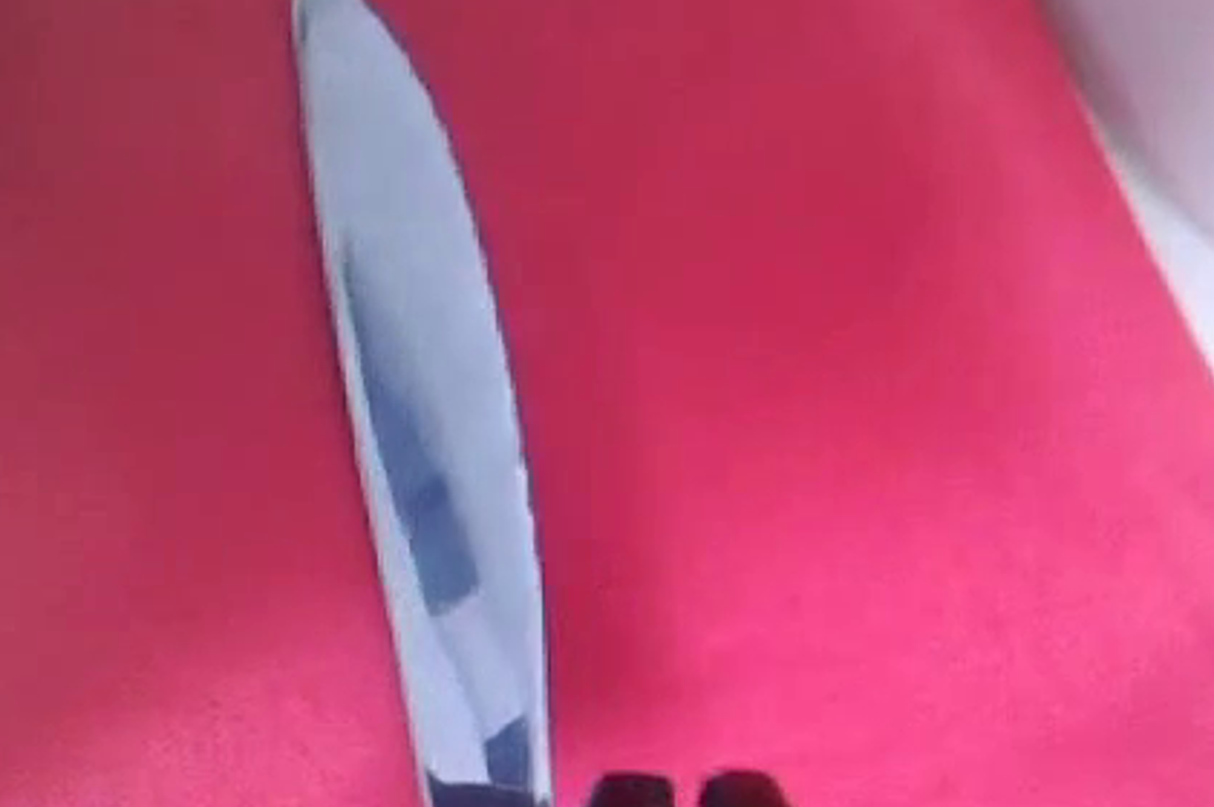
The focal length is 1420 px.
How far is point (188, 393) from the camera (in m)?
0.143
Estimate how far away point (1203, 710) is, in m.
0.145
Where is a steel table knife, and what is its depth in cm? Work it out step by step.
Position in the image: (431, 453)
Edge pixels: (361, 485), (523, 455)
Size in the image = sqrt((523 - 361)^2 + (485 - 455)^2) = 165 px
Actual size ≈ 1.6 cm
Depth = focal length * actual size / size in the image = 1420 * 1.6 / 165 = 13.8 cm
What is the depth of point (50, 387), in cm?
14.2
